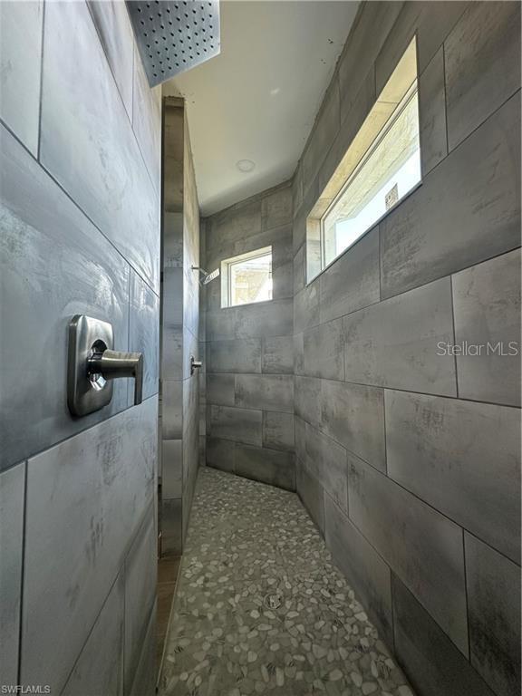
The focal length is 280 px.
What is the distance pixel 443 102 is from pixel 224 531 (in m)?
2.40

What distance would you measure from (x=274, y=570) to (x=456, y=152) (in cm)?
200

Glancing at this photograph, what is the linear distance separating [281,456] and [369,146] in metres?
2.34

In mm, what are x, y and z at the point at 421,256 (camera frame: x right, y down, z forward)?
(547, -310, 952)

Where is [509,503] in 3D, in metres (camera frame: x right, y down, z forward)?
(0.58, 0.36, 0.66)

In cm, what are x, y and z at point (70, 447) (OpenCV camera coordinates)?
(-27, 14, 40)

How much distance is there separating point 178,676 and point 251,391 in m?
1.92

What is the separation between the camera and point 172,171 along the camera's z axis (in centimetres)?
181

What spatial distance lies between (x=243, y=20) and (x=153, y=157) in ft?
3.59

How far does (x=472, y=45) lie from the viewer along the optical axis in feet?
2.49

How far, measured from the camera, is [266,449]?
263cm

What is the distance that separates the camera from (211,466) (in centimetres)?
302

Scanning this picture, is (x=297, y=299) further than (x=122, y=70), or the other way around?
(x=297, y=299)

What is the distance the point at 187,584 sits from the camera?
147 cm

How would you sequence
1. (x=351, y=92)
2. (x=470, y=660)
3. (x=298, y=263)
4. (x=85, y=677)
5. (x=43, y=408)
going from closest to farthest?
(x=43, y=408) < (x=85, y=677) < (x=470, y=660) < (x=351, y=92) < (x=298, y=263)

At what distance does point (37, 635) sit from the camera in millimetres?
318

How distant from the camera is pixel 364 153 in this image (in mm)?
1507

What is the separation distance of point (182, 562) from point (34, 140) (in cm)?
198

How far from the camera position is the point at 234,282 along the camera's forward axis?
3.09 meters

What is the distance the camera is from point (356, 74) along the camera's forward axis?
138 cm

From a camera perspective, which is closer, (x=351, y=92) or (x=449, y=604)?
(x=449, y=604)

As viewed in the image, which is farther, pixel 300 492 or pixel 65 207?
pixel 300 492

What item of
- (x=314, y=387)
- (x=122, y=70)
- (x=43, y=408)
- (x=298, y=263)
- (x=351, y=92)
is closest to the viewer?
(x=43, y=408)
